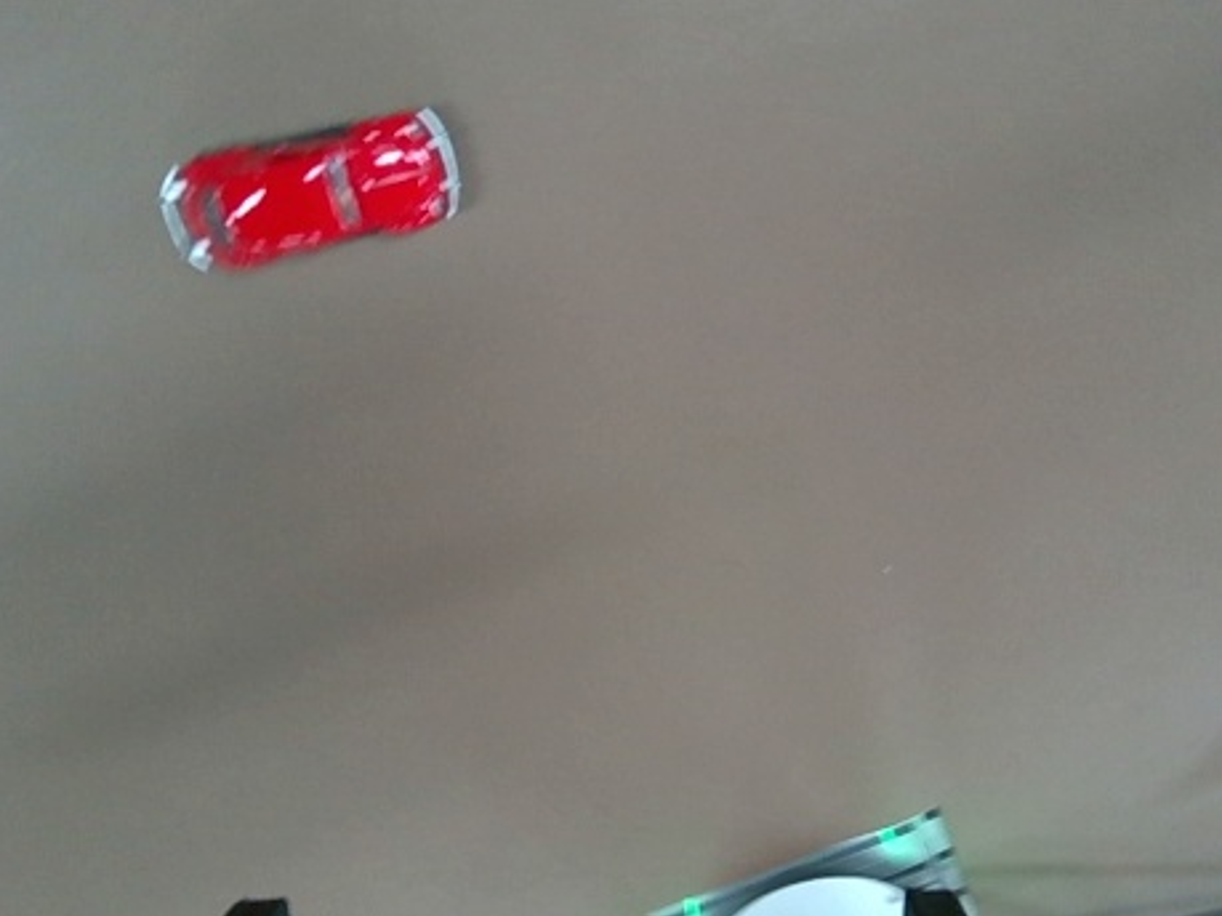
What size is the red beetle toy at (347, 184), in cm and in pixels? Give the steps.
True size ~ 11.4 cm
Edges: (166, 223), (453, 162)
Apparent size = sqrt((453 - 166)**2 + (223 - 162)**2) = 293 px
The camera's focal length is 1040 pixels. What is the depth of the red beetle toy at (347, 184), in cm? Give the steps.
Distance from the camera = focal length * true size / apparent size = 1040 * 11.4 / 293 = 40.5 cm
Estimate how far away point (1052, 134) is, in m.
0.435
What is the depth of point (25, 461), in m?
0.438
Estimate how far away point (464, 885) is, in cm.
59.6
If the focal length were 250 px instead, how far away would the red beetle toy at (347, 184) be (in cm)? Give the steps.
Distance from the camera = focal length * true size / apparent size = 250 * 11.4 / 293 = 9.7 cm
